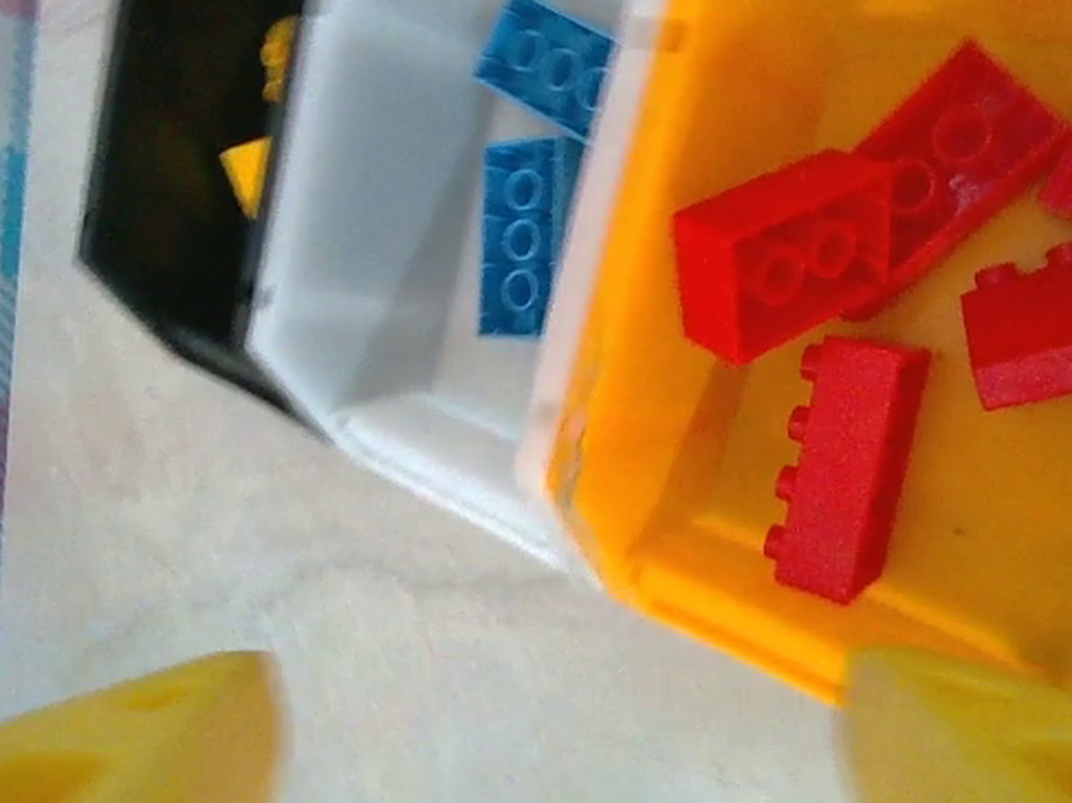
The red lego at pixel column 855, row 425 stays put; if you carried the blue lego at pixel column 542, row 58 there, would you move it right or left across the image?

right

Keeping the red lego at pixel column 855, row 425 where it is, which way must the yellow-orange bin at pixel column 1062, row 520 be moved to reach it, right or left?

left

